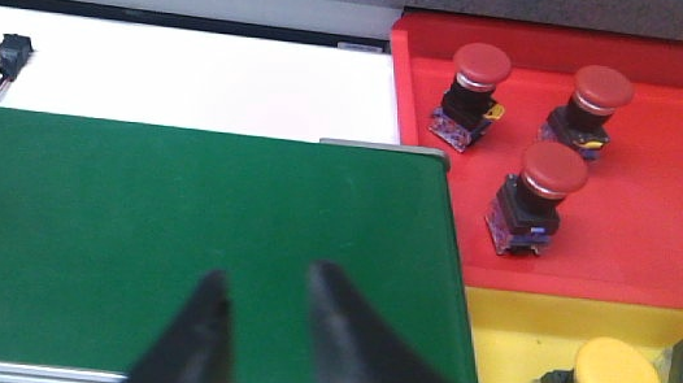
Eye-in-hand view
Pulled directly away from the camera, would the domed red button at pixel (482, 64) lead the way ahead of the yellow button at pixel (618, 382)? yes
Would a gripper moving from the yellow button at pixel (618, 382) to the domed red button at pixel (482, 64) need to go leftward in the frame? yes
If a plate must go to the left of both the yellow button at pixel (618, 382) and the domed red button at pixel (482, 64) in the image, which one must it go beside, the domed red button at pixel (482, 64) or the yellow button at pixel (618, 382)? the domed red button
